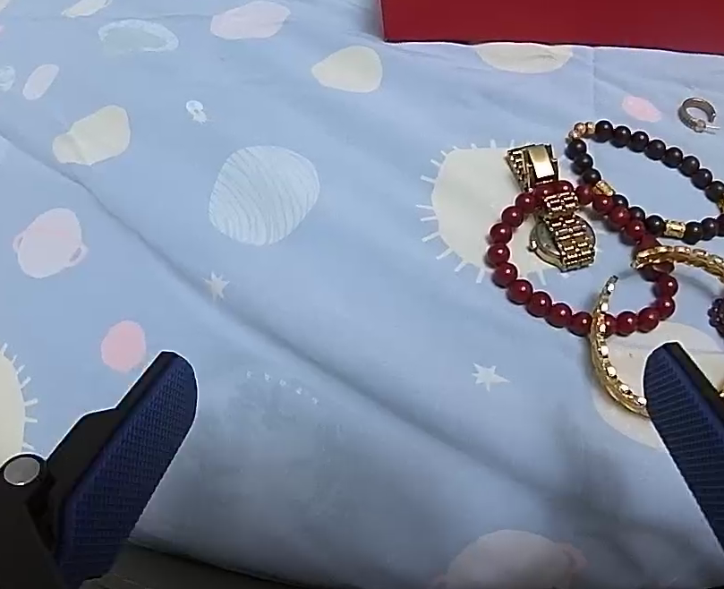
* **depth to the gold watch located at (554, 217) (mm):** 182
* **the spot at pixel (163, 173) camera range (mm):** 222
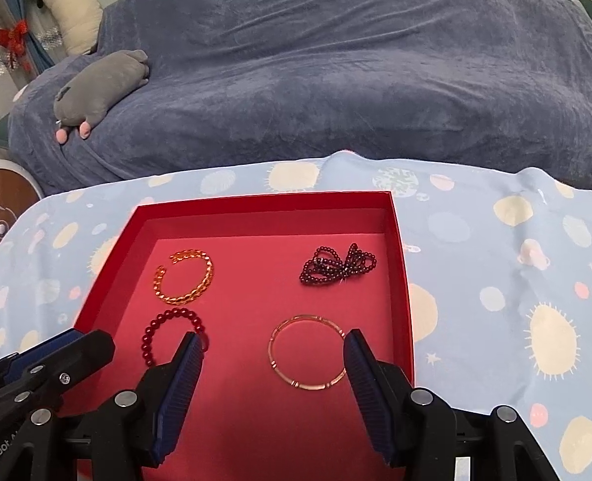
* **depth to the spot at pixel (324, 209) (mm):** 258
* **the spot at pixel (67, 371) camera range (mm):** 95
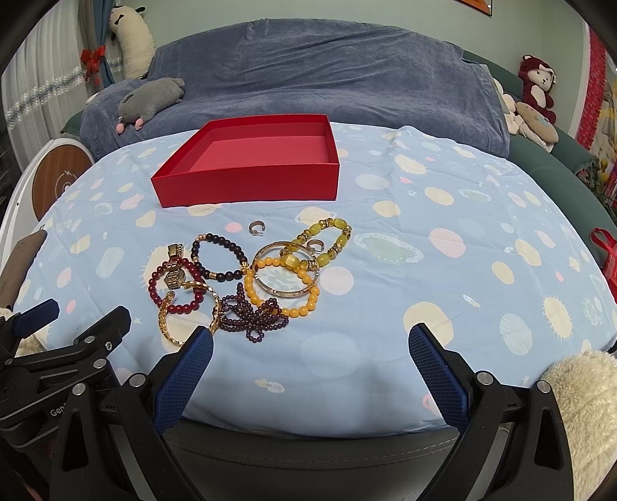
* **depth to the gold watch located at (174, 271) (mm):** 212
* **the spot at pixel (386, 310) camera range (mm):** 190
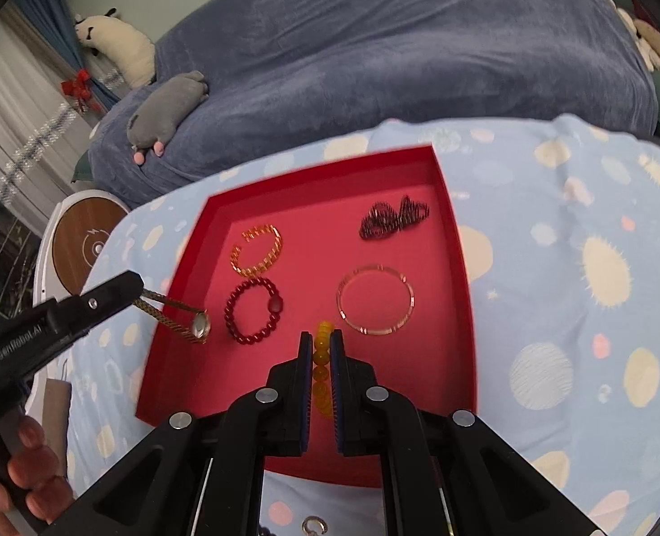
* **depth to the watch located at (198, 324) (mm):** 195
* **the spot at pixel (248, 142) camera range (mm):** 763
